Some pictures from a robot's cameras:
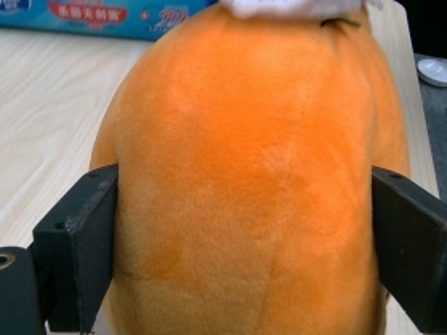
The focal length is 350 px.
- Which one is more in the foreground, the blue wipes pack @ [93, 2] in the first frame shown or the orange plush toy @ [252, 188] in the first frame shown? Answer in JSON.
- {"estimate": "orange plush toy"}
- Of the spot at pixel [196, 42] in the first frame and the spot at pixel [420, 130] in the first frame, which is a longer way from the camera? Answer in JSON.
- {"estimate": "spot at pixel [420, 130] in the first frame"}
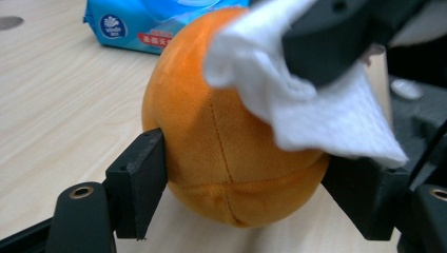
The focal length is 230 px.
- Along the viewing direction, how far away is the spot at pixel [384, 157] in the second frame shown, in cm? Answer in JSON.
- {"estimate_cm": 6.2}
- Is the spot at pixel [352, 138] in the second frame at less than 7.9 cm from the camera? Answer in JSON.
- {"estimate": true}
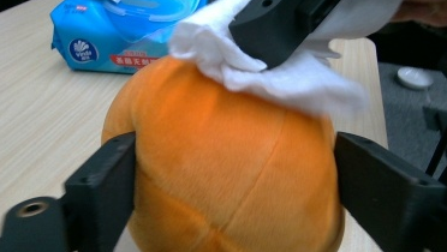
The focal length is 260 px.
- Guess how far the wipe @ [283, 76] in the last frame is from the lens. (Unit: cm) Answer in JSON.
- {"estimate_cm": 8.2}
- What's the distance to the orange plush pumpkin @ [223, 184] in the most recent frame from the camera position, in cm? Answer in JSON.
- {"estimate_cm": 7.0}
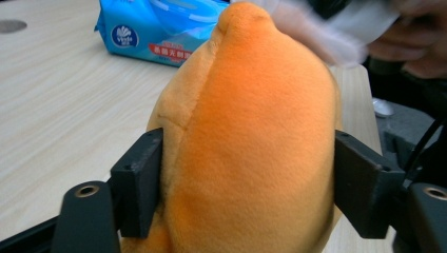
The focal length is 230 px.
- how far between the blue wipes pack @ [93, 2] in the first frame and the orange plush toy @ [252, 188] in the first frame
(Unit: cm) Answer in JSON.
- {"estimate_cm": 25.0}
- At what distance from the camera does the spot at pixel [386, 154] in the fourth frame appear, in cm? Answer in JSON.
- {"estimate_cm": 116.3}
